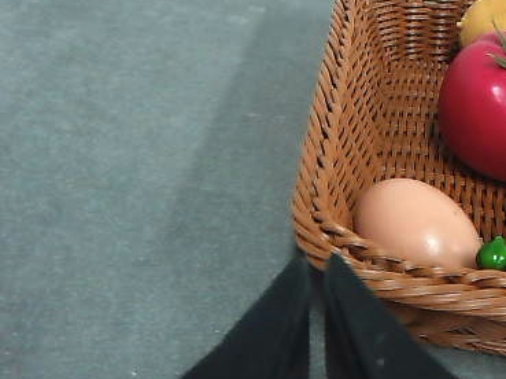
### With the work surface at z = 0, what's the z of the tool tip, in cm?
11.4

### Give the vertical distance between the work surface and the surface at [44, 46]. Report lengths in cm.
0.0

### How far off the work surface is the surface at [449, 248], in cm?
3.9

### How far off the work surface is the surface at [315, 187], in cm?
5.8

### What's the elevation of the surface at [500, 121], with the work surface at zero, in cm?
5.4

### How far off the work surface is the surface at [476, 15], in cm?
5.8

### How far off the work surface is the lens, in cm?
20.6

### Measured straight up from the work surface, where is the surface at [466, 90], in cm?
6.0

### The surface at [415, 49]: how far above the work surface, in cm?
1.5

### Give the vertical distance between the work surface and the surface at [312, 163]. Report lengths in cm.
5.7

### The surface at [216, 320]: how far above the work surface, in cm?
0.0

